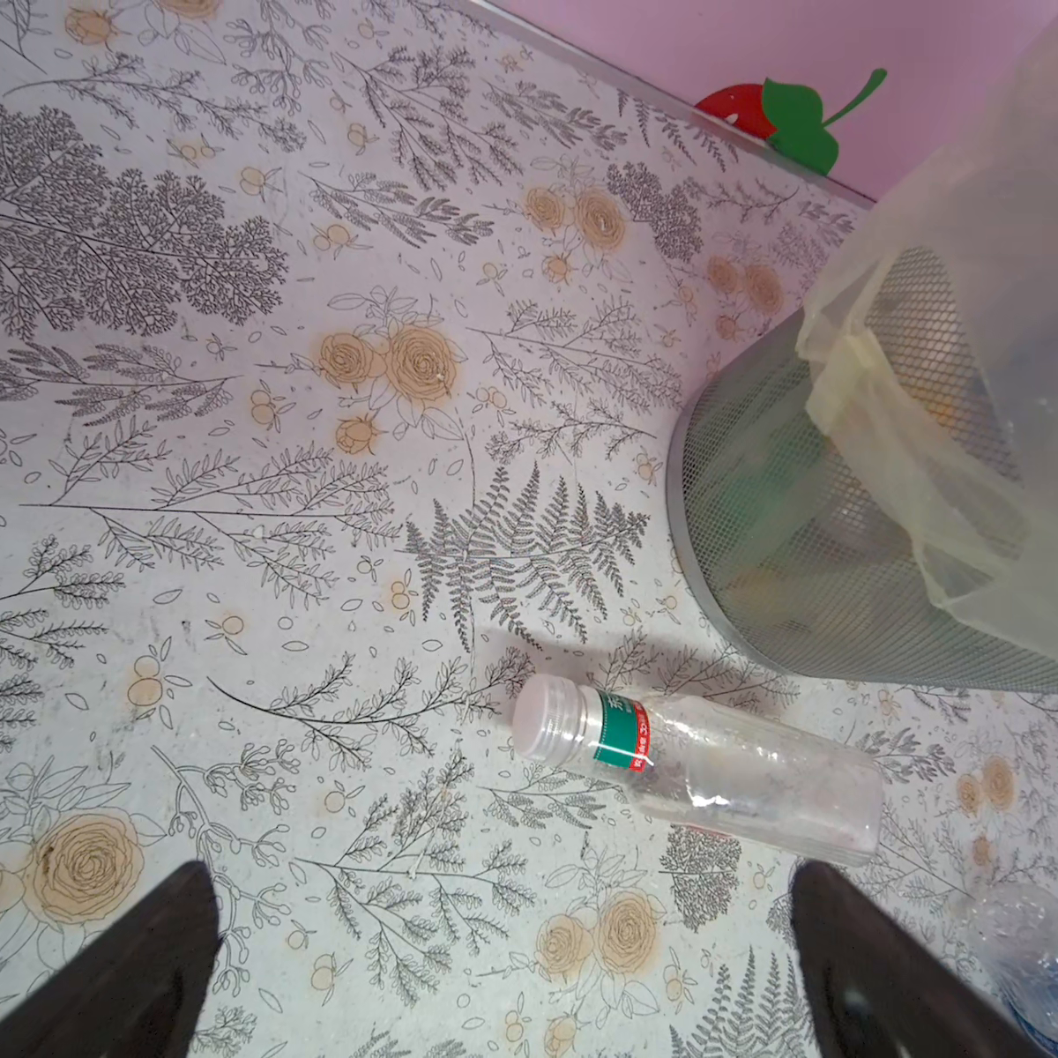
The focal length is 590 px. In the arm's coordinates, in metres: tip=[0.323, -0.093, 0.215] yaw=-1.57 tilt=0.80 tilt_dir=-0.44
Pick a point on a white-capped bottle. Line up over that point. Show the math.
White-capped bottle: at (719, 769)
Spot straight below the gripper: (342, 765)
Offset right in the picture ≈ 0.165 m
Offset up in the picture ≈ -0.004 m
Picture right, in the arm's axes = (cos(yaw), sin(yaw)) = (cos(-1.57), sin(-1.57)) = (0.001, -1.000)
Picture up, in the arm's axes = (-sin(yaw), cos(yaw)) = (1.000, 0.001)
Move = offset right × picture right + offset up × picture up = 0.165 × (0.001, -1.000) + (-0.004) × (1.000, 0.001) = (-0.004, -0.165) m
New position = tip + move = (0.323, -0.093) + (-0.004, -0.165) = (0.319, -0.258) m
Distance to move = √((-0.004)² + (-0.165)²) = 0.165 m
Lined up already (within 0.02 m)? 0.165 ≥ 0.02, so no
